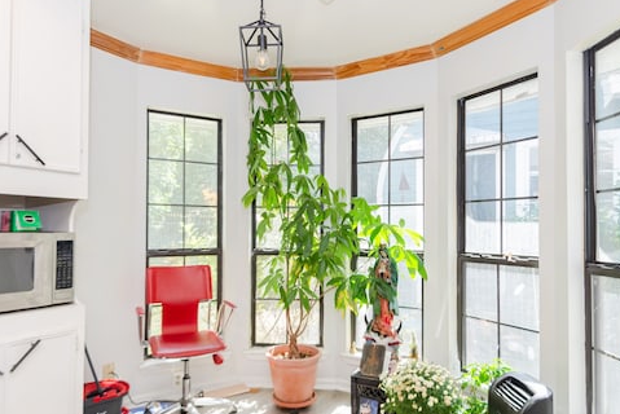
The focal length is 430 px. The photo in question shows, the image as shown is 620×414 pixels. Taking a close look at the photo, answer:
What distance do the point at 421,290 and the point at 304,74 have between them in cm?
196

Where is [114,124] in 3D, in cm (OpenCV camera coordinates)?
(-138, -58, 301)

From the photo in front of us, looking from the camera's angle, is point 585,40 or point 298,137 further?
point 298,137

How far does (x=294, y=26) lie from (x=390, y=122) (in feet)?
3.51

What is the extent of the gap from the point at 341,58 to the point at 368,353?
7.23ft

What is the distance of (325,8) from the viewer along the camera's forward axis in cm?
261

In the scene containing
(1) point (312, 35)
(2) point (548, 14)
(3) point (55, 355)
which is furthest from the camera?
(1) point (312, 35)

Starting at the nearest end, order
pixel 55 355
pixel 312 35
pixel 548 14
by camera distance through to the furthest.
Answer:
pixel 55 355
pixel 548 14
pixel 312 35

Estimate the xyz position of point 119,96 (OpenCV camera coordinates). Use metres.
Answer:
(-1.36, -0.79, 3.05)

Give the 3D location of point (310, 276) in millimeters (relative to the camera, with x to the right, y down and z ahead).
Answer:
(-1, 492, 2989)

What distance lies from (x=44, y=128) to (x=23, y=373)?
1123 millimetres

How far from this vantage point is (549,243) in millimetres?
2299

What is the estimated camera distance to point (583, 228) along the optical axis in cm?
218

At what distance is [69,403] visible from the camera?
202cm

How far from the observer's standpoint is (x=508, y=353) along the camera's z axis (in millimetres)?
2632

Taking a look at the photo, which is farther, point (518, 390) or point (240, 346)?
point (240, 346)

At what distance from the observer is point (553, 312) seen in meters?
2.26

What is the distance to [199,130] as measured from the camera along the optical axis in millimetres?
3478

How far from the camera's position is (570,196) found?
86.2 inches

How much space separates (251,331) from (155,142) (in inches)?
67.1

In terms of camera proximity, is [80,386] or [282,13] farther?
[282,13]

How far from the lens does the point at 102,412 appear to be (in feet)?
8.19

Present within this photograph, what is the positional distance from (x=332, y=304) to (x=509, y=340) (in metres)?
1.33
